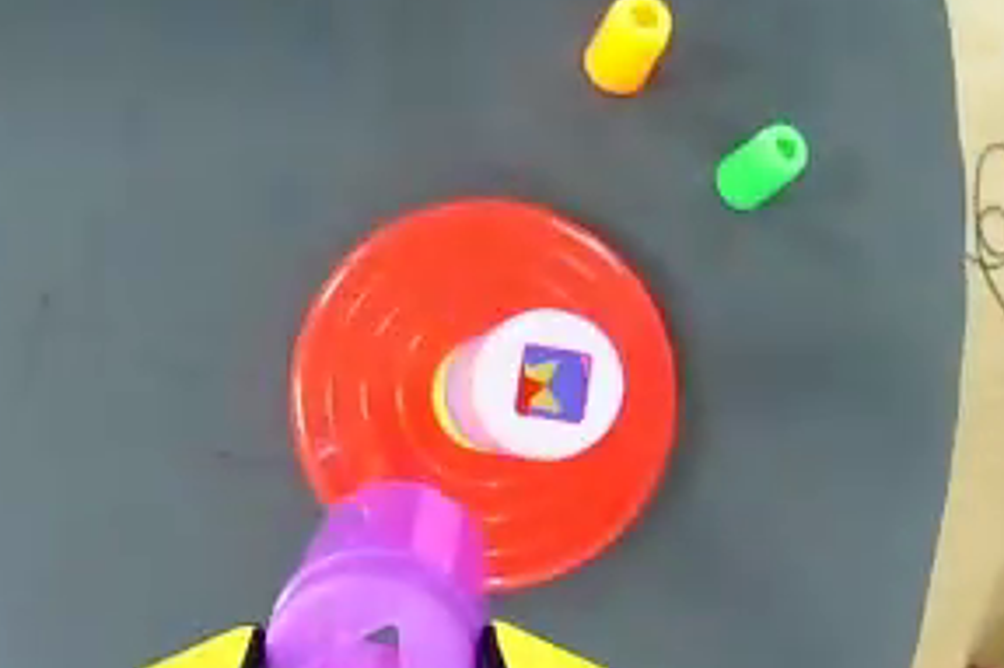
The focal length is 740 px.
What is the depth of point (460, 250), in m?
0.314
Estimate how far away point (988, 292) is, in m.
1.040
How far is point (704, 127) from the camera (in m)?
0.334
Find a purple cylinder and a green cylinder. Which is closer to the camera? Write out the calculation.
Purple cylinder: at (383, 610), depth ≈ 10.7 cm
Green cylinder: at (764, 166), depth ≈ 29.6 cm
Depths: 10.7 < 29.6
Closer: purple cylinder
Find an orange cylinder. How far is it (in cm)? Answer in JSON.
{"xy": [631, 40], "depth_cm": 29.5}
